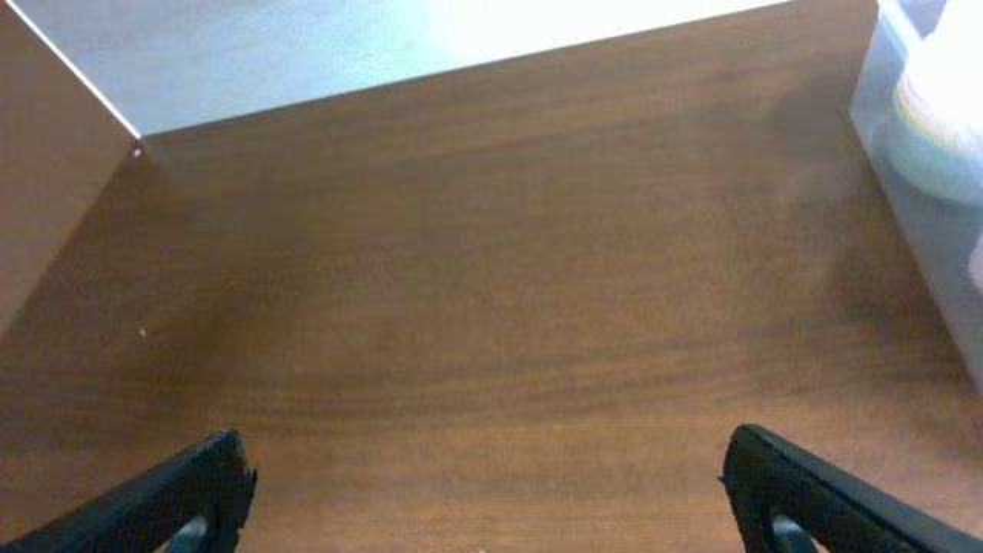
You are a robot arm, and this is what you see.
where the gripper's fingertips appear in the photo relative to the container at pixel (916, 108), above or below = below
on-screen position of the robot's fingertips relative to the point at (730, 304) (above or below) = below
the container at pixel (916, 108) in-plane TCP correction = right: 0.262 m, up: 0.032 m
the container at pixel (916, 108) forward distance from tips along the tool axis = 0.252 m
